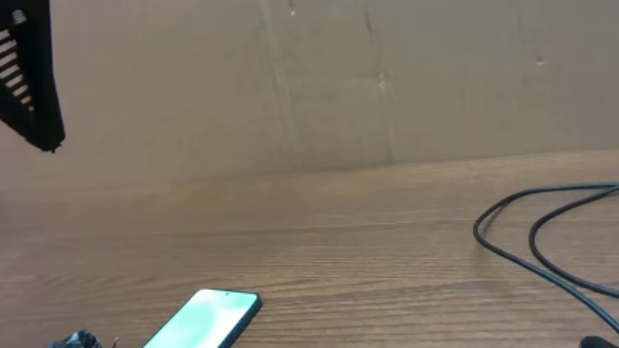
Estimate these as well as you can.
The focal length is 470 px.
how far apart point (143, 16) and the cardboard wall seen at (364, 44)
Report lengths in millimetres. about 327 mm
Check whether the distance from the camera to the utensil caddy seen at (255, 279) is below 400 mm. not in this picture
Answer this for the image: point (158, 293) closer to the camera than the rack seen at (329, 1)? rack not visible
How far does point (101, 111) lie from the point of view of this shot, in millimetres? about 797 mm
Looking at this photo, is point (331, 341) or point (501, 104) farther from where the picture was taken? point (501, 104)
